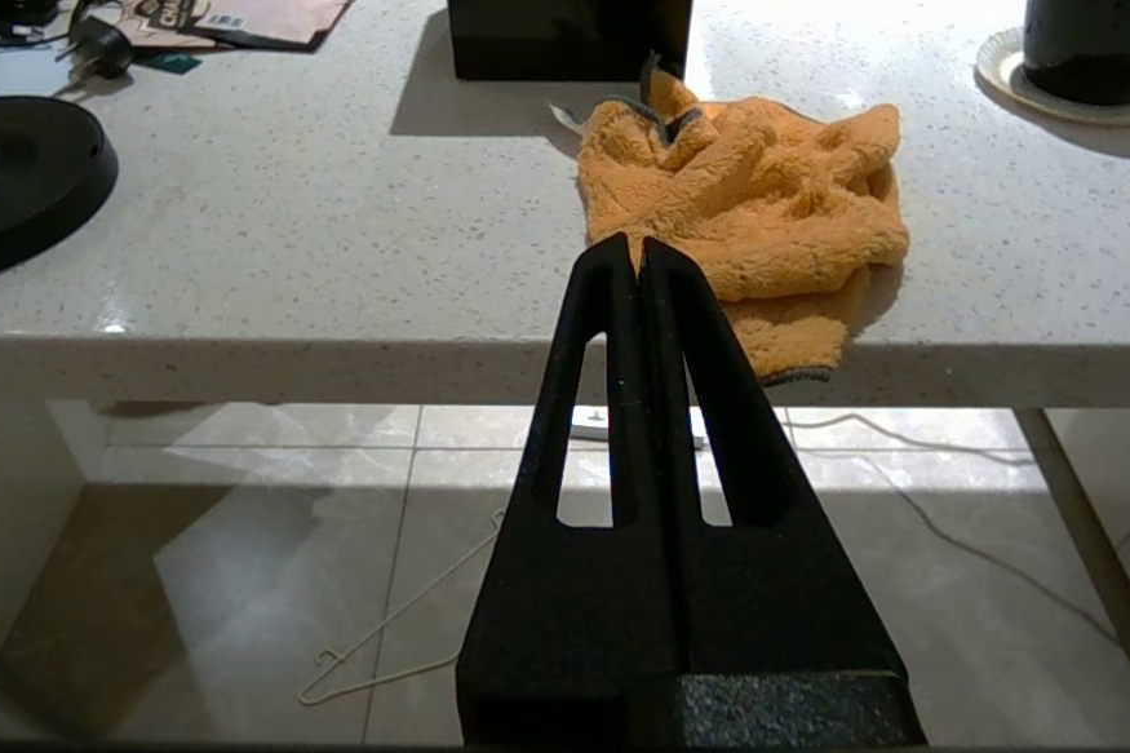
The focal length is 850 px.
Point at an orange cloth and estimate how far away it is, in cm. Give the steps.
Location: (749, 203)
Opposite edges: (584, 207), (905, 256)
Size in pixels = sqrt((905 - 584)**2 + (256 - 207)**2) = 325 px
Physical size ~ 13.7 cm
Distance = focal length * physical size / size in pixels = 850 * 13.7 / 325 = 35.8 cm
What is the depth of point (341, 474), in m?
1.412
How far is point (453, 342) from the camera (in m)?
0.332
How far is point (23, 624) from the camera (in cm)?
122.6
